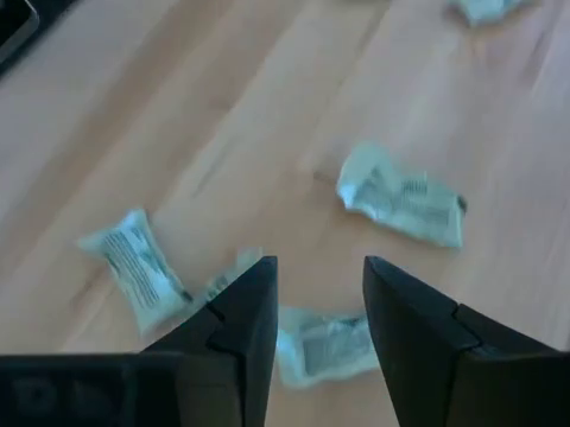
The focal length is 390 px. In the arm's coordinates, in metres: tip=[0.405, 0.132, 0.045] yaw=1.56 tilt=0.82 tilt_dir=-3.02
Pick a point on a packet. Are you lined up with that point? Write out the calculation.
Packet: at (323, 344)
Spot straight below the gripper: (335, 312)
Offset right in the image ≈ -0.005 m
Offset up in the image ≈ -0.013 m
Image right, in the arm's axes = (cos(yaw), sin(yaw)) = (cos(1.56), sin(1.56)) = (0.011, 1.000)
Image up, in the arm's axes = (-sin(yaw), cos(yaw)) = (-1.000, 0.011)
Move = offset right × image right + offset up × image up = -0.005 × (0.011, 1.000) + (-0.013) × (-1.000, 0.011) = (0.013, -0.005) m
Goal = tip + move = (0.405, 0.132) + (0.013, -0.005) = (0.418, 0.127) m
Distance to move = √(0.013² + (-0.005)²) = 0.014 m
Lined up (within 0.02 m)? 0.014 < 0.02, so yes
